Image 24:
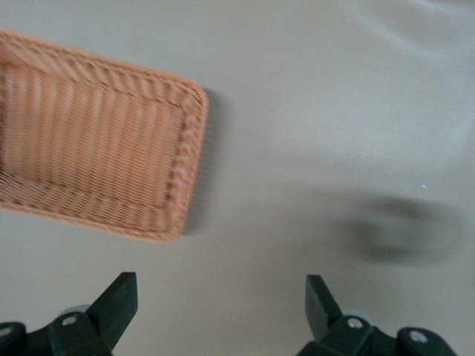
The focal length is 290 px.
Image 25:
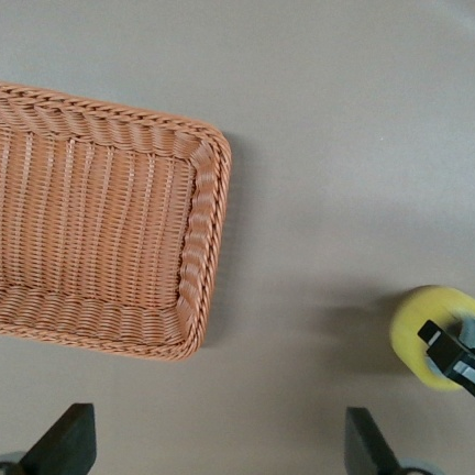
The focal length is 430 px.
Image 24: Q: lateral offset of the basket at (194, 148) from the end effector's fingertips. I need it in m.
Measured sideways from the fingers, the position of the basket at (194, 148) is 0.054 meters to the left.
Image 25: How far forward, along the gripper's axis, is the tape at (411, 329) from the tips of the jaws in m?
Along the gripper's pointing direction, the tape at (411, 329) lies ahead of the fingertips by 0.311 meters.
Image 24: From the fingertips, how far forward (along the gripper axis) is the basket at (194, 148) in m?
Depth-wise, along the approach, the basket at (194, 148) lies in front of the fingers by 0.256 meters.
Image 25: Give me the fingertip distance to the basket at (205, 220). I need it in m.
Distance from the claw tips to the basket at (205, 220) is estimated at 0.289 meters.
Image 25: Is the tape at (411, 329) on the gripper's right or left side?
The lateral correction needed for the tape at (411, 329) is to the right.
